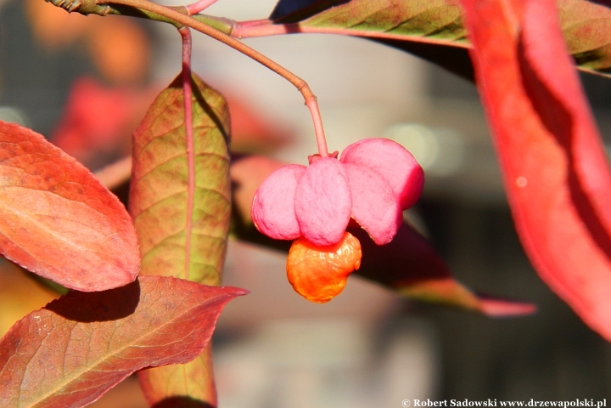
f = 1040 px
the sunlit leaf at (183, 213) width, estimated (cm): 1.1
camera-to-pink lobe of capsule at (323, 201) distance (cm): 10.0
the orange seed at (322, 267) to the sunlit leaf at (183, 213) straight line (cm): 2.0
